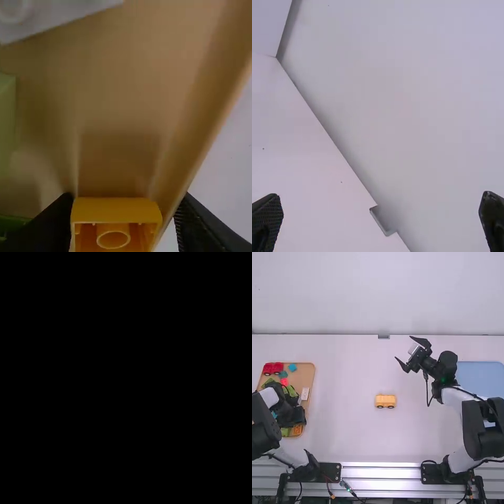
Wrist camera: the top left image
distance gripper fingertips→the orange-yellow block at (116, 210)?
That's about 0.024 m.

